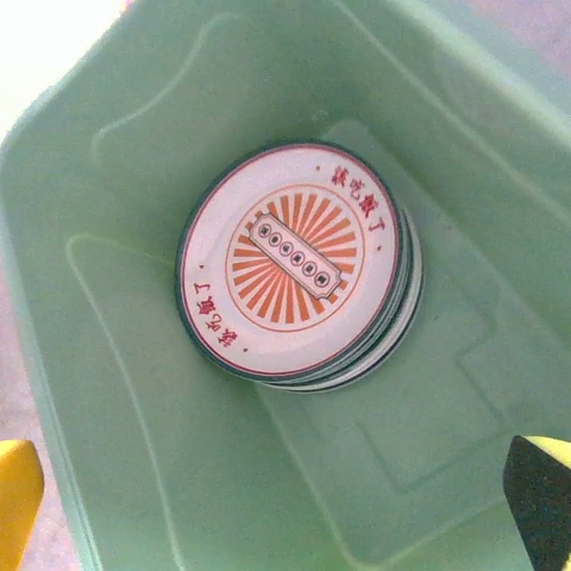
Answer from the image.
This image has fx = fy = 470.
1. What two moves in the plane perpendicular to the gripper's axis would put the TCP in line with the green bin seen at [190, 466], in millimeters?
left: 46 mm, down: 141 mm
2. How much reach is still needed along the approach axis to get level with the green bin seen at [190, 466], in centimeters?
12.9 cm
